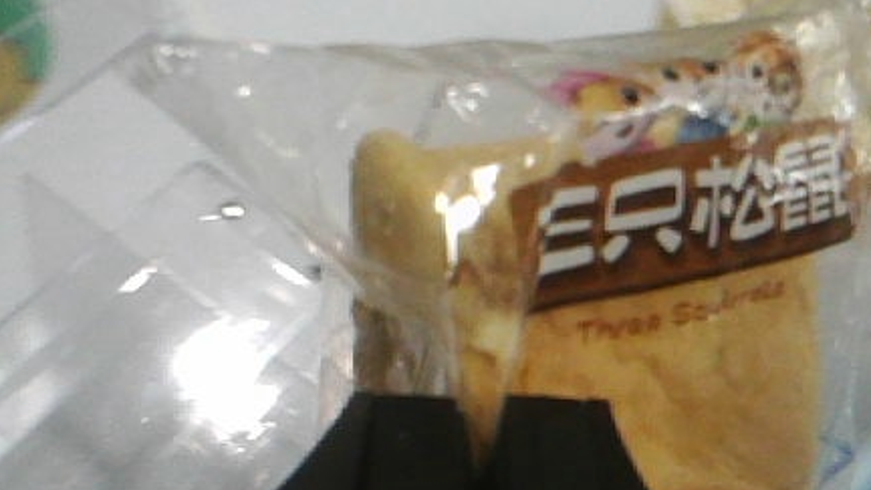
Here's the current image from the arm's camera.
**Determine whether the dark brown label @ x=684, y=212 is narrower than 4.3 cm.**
yep

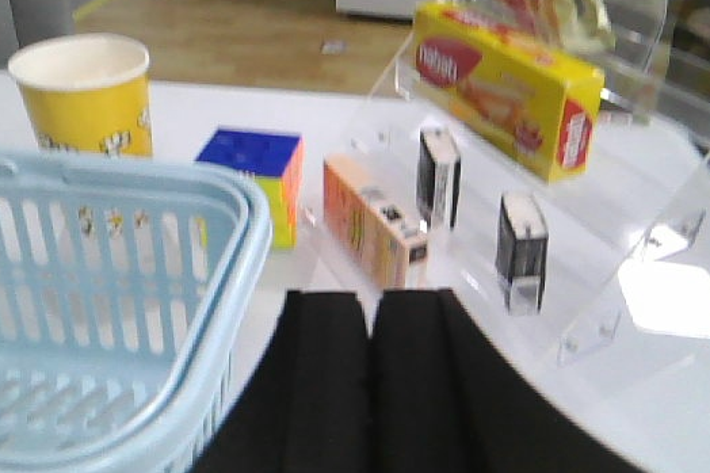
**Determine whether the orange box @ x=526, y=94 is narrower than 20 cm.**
yep

